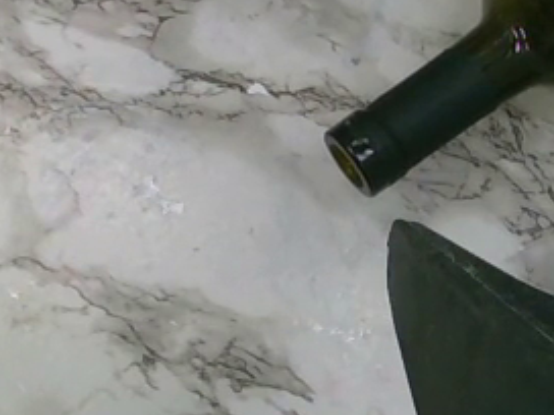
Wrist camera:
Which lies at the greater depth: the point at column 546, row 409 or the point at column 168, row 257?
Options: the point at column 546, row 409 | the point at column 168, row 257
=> the point at column 168, row 257
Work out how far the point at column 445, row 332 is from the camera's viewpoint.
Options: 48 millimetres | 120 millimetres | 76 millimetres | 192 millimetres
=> 120 millimetres
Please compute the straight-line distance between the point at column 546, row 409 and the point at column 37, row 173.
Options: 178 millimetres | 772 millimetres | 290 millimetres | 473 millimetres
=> 290 millimetres
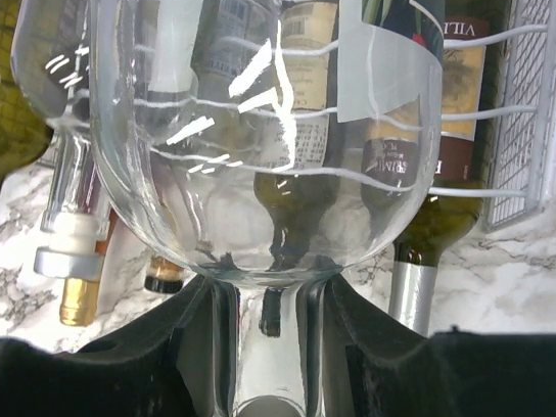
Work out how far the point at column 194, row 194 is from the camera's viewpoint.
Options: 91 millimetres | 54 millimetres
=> 91 millimetres
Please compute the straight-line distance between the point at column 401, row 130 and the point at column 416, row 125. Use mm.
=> 6 millimetres.
